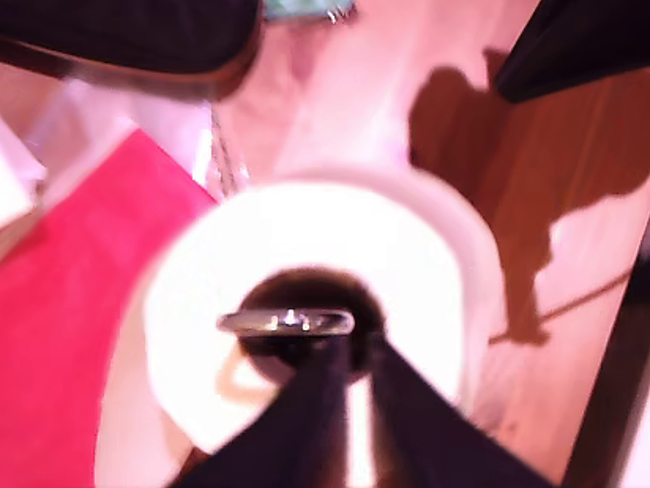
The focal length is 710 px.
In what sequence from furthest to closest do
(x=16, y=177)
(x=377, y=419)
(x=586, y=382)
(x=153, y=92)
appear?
(x=153, y=92) > (x=586, y=382) > (x=16, y=177) > (x=377, y=419)

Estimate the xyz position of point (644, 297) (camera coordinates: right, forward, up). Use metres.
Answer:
(0.191, 0.428, -0.032)

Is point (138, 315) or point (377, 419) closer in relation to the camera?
point (377, 419)

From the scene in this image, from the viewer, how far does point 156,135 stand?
45.1 centimetres

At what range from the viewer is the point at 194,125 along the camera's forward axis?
452 mm

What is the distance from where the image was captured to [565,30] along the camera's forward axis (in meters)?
0.25

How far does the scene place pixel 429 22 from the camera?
1.501ft

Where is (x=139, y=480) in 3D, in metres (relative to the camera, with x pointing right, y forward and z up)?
(-0.106, 0.418, -0.134)

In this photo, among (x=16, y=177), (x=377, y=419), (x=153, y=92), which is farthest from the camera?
(x=153, y=92)

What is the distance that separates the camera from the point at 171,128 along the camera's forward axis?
452 mm

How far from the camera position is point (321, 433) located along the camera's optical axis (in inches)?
3.77

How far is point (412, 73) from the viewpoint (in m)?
0.45

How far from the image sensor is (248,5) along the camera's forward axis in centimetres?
40.8

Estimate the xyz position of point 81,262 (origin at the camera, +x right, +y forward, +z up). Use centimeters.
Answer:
(-14.9, 43.9, -1.1)

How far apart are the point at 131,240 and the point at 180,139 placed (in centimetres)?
7.0

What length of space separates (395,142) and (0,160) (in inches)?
8.95

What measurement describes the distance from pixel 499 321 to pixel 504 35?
0.600 feet

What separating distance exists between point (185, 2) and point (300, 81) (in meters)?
0.09

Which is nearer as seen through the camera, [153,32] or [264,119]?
[153,32]

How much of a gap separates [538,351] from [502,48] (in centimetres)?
19.2

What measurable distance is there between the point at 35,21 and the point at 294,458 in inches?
15.66

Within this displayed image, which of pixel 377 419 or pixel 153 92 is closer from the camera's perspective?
pixel 377 419

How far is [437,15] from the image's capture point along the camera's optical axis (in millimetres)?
458
